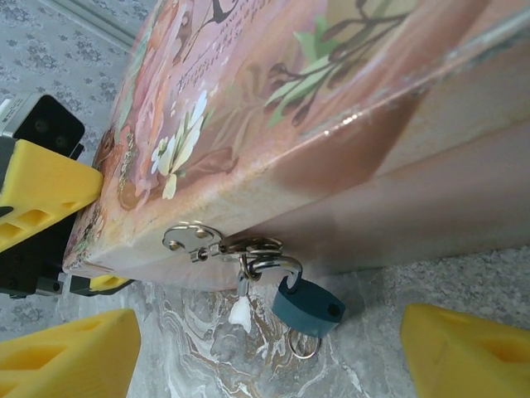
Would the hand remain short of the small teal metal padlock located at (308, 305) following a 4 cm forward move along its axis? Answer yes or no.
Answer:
no
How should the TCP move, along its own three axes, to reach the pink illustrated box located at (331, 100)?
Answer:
right 0.9 cm, up 6.4 cm and back 1.8 cm
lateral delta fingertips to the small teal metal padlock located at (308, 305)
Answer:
right 1.4 cm
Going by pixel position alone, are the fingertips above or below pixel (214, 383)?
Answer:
above
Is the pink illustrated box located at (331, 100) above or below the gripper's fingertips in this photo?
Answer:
above
